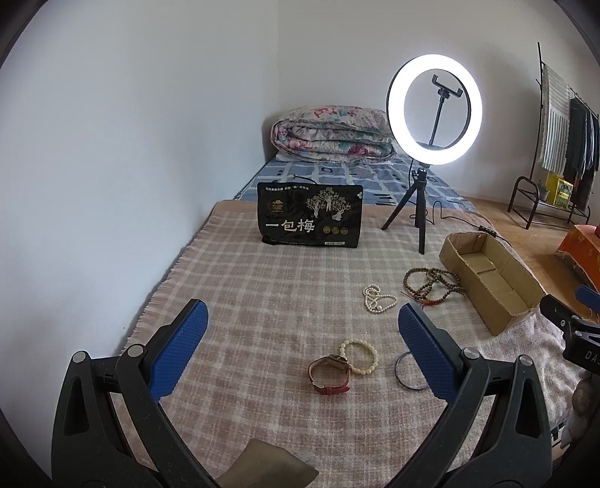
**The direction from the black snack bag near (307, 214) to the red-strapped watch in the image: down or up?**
Down.

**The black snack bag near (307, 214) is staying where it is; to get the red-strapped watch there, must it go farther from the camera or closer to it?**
Farther.

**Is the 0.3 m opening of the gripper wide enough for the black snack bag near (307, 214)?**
Yep.

